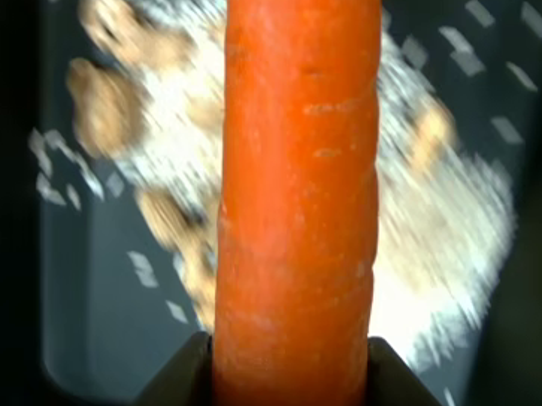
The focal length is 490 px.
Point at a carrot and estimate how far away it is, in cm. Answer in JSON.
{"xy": [305, 9], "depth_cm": 6.9}
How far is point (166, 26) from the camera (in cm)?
15.6
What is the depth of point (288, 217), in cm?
7.2
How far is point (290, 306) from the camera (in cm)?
7.2
